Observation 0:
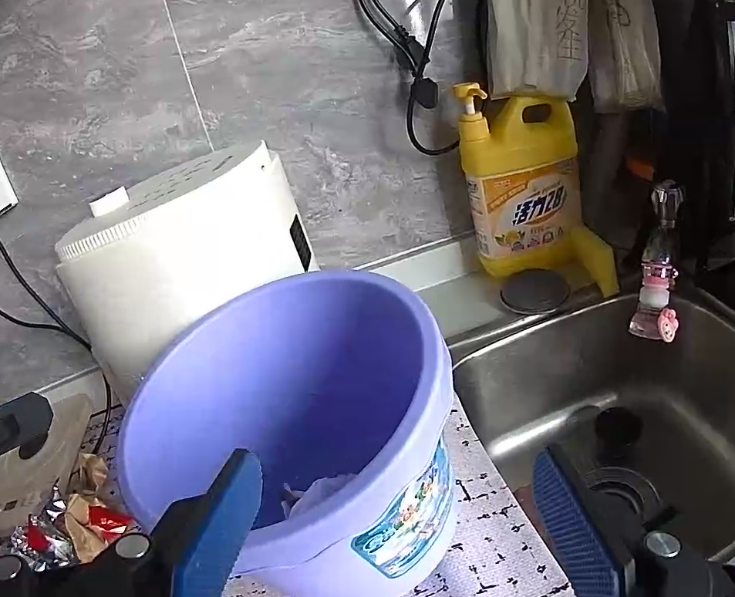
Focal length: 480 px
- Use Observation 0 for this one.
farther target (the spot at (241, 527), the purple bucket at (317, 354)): the purple bucket at (317, 354)
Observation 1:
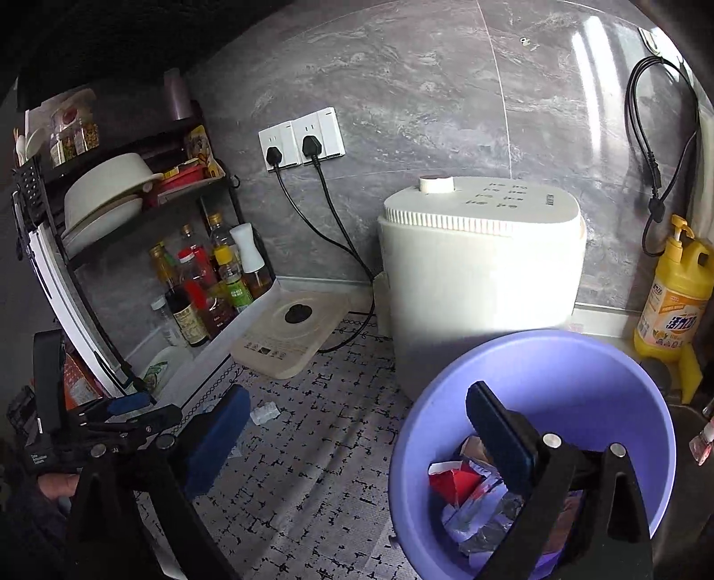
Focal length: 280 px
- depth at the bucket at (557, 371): 6.7 inches
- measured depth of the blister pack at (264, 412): 14.0 inches
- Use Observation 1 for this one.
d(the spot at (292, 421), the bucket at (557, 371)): 13.3 inches
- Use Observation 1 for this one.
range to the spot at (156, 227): 20.5 inches
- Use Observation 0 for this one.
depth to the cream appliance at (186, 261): 12.3 inches
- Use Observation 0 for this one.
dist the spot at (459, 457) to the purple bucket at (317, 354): 6.0 inches
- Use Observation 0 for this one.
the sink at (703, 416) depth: 17.4 inches
